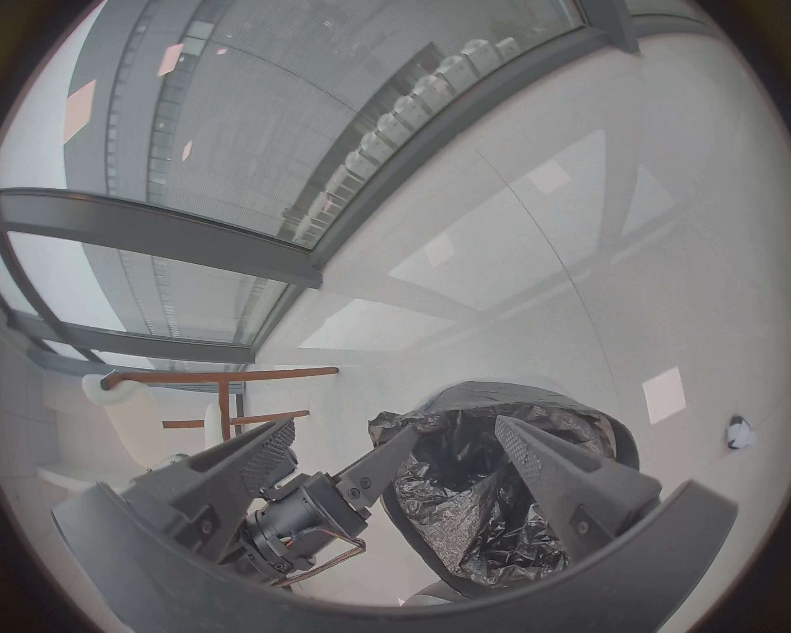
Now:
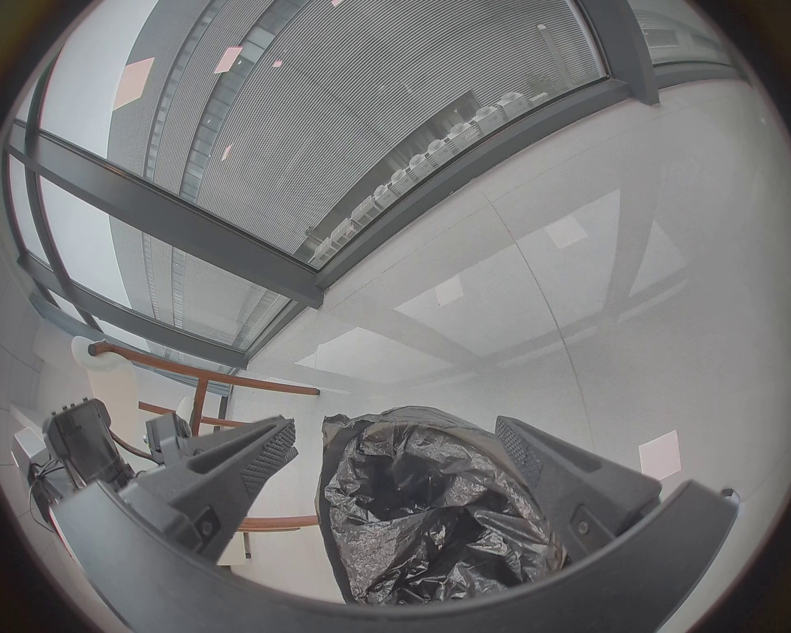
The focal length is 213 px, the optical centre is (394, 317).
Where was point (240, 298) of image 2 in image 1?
[231, 294]
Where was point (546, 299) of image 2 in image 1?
[546, 244]
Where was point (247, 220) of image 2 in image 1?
[223, 215]
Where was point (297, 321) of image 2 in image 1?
[299, 305]
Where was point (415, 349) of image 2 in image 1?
[423, 309]
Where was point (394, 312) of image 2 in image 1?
[395, 276]
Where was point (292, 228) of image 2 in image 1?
[269, 211]
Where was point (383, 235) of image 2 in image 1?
[367, 201]
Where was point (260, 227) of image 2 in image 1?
[238, 218]
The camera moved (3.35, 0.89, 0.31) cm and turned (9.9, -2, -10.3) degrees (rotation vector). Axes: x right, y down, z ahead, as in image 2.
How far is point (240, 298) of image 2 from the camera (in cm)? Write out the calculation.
Match in image 1: (231, 294)
Lens distortion: too large to triangulate
Depth by eye: about 103.2 cm
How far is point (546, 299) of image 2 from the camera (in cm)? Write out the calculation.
Match in image 1: (546, 244)
Lens distortion: too large to triangulate
Depth by eye: about 32.2 cm
